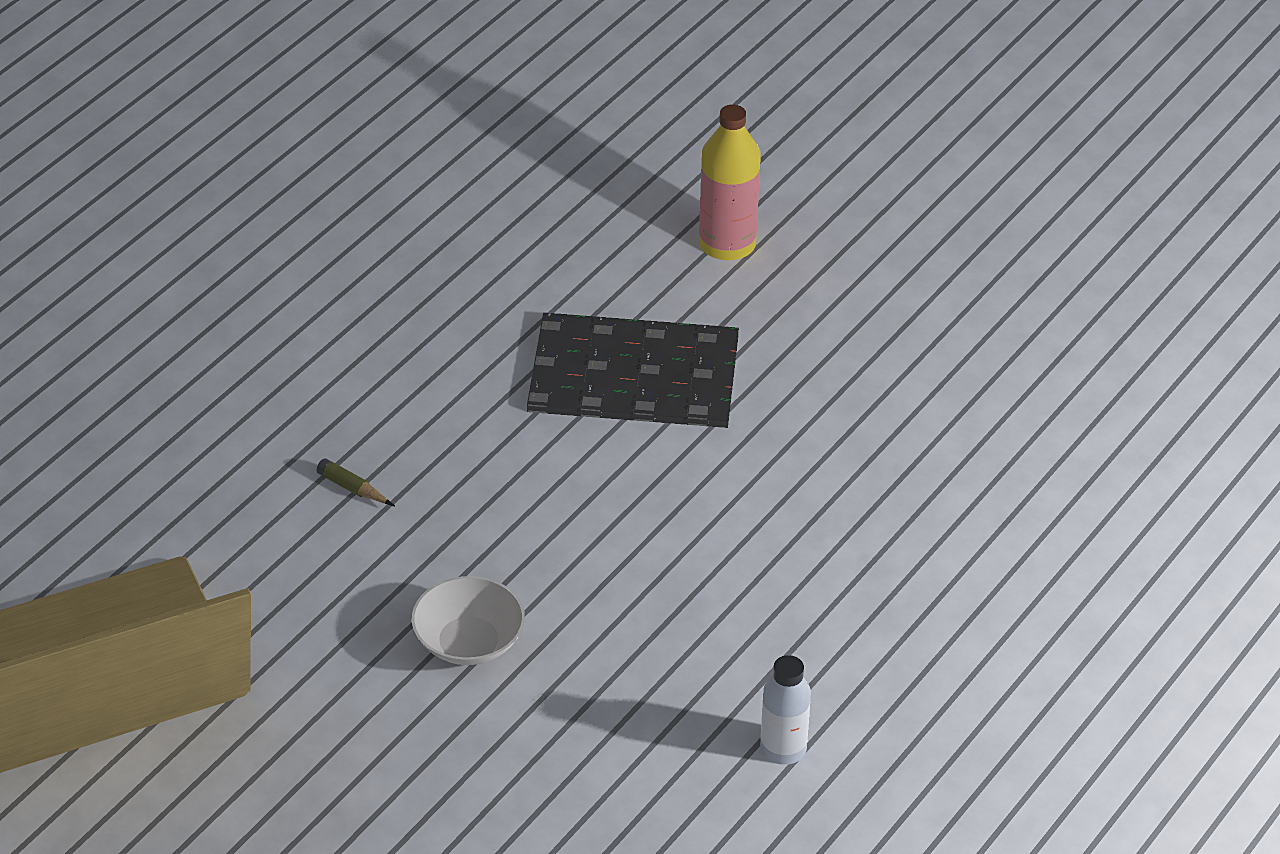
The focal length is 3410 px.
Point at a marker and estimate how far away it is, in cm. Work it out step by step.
Position in the image: (350, 481)
Edges: (318, 463), (394, 506)
Span in the image = √((394 − 318)² + (506 − 463)²) = 87 px
Physical span ≈ 10.0 cm
Depth = focal length × physical span / span in the image = 3410 × 10.0 / 87 = 392.0 cm
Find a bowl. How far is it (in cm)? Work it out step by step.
Position in the image: (468, 619)
Edges: (412, 620), (524, 620)
Span in the image = 524 − 412 = 112 px
Physical span ≈ 11.6 cm
Depth = focal length × physical span / span in the image = 3410 × 11.6 / 112 = 353.2 cm
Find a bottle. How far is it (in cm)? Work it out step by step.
Position in the image: (729, 188)
Edges: (701, 180), (758, 183)
Span in the image = √((758 − 701)² + (183 − 180)²) = 57 px
Physical span ≈ 6.5 cm
Depth = focal length × physical span / span in the image = 3410 × 6.5 / 57 = 388.9 cm
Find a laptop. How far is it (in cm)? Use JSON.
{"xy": [118, 660], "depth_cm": 332.0}
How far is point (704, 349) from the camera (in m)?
3.845
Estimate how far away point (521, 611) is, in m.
3.519
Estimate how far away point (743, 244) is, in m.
3.961
